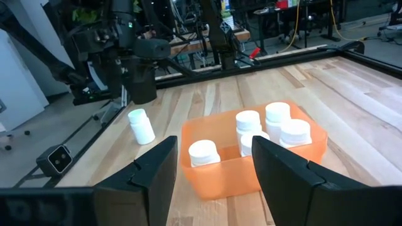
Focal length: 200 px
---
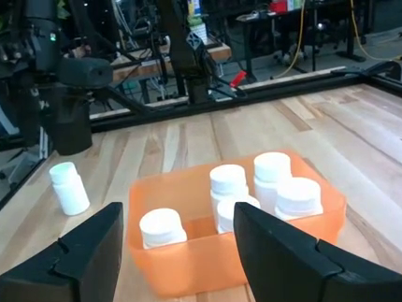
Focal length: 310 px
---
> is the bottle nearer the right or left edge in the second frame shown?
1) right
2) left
2
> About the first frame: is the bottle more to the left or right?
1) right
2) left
2
